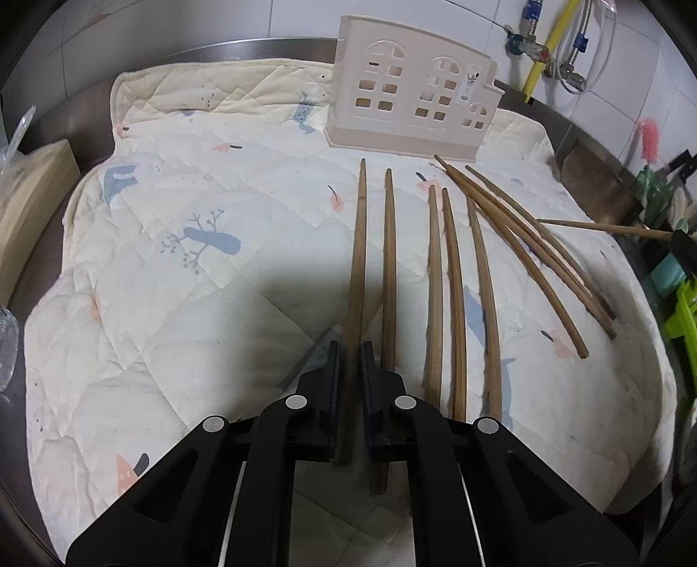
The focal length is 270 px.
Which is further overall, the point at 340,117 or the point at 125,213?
the point at 340,117

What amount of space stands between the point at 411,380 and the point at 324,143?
24.0 centimetres

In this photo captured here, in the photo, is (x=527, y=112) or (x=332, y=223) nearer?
(x=332, y=223)

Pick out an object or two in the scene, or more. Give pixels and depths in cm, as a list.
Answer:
- quilted mat (174,305): 12.6 cm

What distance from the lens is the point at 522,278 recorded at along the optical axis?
0.586ft

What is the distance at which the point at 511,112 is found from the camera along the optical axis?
13.72 inches

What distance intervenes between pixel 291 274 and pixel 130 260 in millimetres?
115

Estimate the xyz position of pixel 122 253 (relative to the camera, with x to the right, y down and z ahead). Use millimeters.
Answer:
(-160, -20, 137)

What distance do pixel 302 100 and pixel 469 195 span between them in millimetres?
226

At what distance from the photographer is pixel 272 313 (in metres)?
0.14

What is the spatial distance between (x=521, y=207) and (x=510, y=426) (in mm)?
222

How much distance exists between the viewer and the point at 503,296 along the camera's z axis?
0.17m

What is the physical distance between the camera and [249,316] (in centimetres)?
13.1

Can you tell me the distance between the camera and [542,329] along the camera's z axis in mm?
153

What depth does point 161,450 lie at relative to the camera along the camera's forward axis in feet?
0.26

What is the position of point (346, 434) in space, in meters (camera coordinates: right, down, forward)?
(-0.002, 0.066, 0.103)

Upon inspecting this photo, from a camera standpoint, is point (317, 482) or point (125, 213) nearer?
point (317, 482)

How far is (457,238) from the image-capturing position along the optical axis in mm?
192
